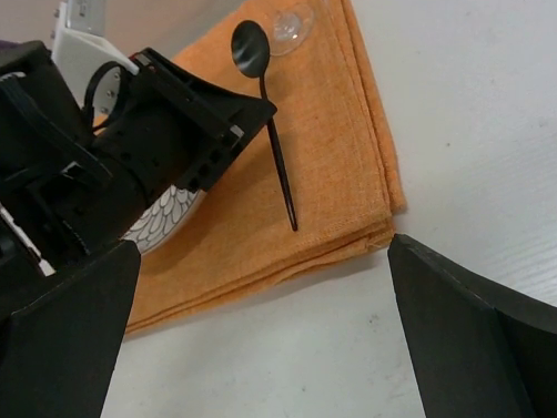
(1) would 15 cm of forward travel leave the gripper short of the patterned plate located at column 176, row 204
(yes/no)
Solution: yes
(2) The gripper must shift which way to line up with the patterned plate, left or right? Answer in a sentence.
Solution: Horizontally, the patterned plate is offset from the gripper to the left.
